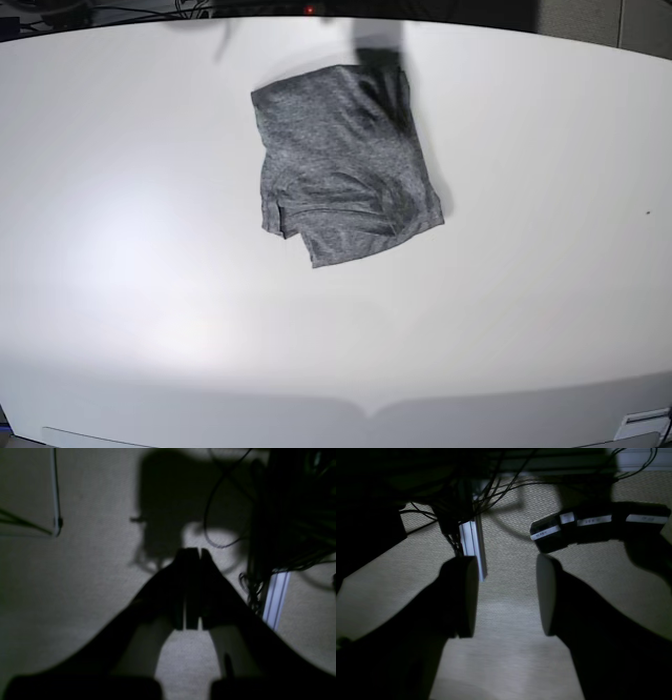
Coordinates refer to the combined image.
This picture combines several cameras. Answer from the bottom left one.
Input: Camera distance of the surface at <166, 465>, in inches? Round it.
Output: About 22 in from the camera.
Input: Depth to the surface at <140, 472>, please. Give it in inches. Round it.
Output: Estimated at 23 in.
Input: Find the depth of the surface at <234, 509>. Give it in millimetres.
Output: Depth: 558 mm.
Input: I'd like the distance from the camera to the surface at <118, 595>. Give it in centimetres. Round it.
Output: Approximately 74 cm.
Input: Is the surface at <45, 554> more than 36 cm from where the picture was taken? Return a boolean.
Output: True
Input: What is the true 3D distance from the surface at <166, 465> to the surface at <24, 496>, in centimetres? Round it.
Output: Close to 50 cm.
